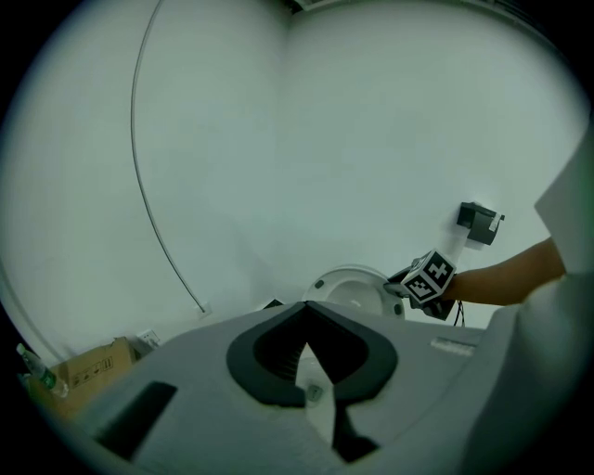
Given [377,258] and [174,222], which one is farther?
[377,258]

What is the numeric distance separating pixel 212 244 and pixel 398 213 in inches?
34.64

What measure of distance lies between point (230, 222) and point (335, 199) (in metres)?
0.550

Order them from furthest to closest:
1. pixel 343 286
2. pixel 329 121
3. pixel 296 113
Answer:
1. pixel 296 113
2. pixel 329 121
3. pixel 343 286

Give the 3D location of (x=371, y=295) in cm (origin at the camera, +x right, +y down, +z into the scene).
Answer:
(23.0, 18.7, 39.8)

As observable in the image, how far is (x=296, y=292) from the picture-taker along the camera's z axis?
1.008 meters

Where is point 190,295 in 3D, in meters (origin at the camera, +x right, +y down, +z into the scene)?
(-0.542, 0.293, 0.567)

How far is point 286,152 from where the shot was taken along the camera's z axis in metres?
0.749

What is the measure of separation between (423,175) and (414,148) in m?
0.119

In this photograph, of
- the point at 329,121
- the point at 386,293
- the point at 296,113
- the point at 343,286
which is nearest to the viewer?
the point at 386,293

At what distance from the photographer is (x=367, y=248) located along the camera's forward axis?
0.655 metres

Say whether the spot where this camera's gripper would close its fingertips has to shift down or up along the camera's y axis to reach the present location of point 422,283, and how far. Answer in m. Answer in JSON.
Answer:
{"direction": "down", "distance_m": 0.037}

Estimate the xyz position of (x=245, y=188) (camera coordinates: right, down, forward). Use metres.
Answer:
(-0.290, -0.261, 0.706)

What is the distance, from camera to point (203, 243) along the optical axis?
1.922 ft

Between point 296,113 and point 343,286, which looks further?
point 296,113

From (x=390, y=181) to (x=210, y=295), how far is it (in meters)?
1.057

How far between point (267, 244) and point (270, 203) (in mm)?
284

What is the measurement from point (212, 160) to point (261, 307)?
3.498 ft

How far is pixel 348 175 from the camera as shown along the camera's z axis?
0.611m

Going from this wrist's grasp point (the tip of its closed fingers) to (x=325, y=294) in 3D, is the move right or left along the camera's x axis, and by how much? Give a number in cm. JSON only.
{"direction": "right", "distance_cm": 8.2}

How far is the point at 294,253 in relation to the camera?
3.008 ft

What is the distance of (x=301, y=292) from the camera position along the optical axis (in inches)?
38.68

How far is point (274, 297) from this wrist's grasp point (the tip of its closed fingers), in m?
1.185

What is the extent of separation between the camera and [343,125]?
1.788 ft

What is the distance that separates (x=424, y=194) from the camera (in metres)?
0.454

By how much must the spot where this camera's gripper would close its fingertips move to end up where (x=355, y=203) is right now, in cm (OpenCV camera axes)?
(26.1, -21.2, 51.9)

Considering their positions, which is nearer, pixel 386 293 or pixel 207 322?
pixel 386 293
